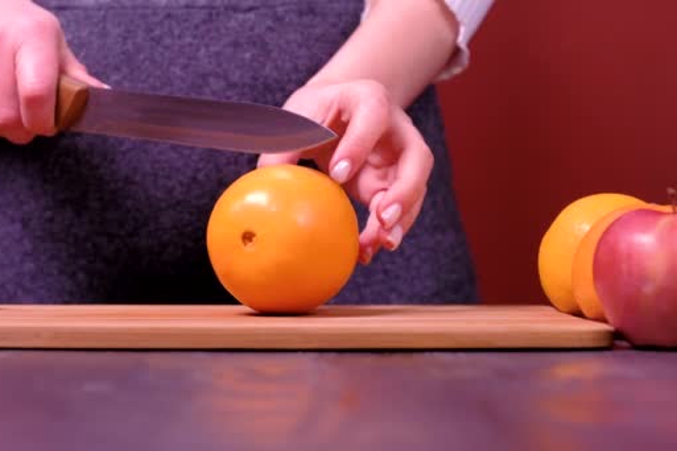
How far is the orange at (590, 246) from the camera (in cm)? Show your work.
Endpoints: (654, 203), (584, 316)
True span ~ 6.8 cm
Span in pixels = sqrt((654 - 584)**2 + (316 - 203)**2) = 133 px
Focal length ~ 1730 px
Depth = focal length * true span / span in pixels = 1730 * 6.8 / 133 = 88.5 cm
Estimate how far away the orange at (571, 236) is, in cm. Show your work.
Endpoints: (621, 193), (554, 307)
True span ~ 7.2 cm
Span in pixels = sqrt((621 - 554)**2 + (307 - 193)**2) = 132 px
Depth = focal length * true span / span in pixels = 1730 * 7.2 / 132 = 94.4 cm
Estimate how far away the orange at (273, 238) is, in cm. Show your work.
Endpoints: (206, 238), (358, 238)
True span ~ 7.9 cm
Span in pixels = 358 - 206 = 152 px
Depth = focal length * true span / span in pixels = 1730 * 7.9 / 152 = 89.9 cm
